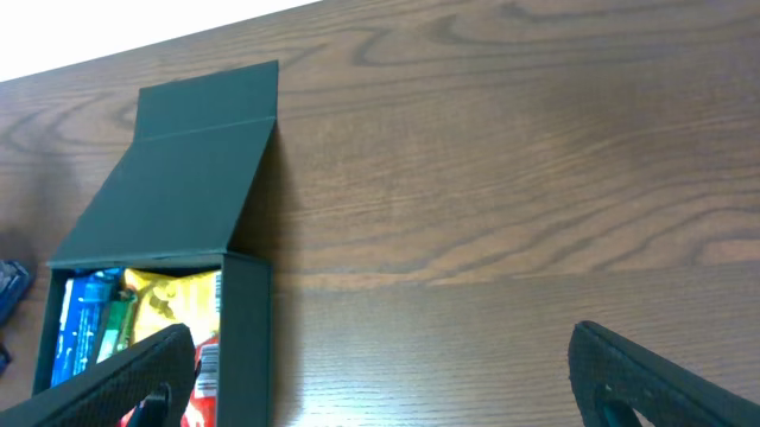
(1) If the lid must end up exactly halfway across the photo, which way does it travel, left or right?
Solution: right
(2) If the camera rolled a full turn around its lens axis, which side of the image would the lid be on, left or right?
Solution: left
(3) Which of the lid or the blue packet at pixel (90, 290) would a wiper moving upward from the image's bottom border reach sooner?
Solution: the blue packet
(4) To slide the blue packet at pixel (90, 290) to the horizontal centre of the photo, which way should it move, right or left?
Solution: right
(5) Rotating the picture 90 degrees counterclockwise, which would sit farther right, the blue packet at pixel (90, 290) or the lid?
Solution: the blue packet
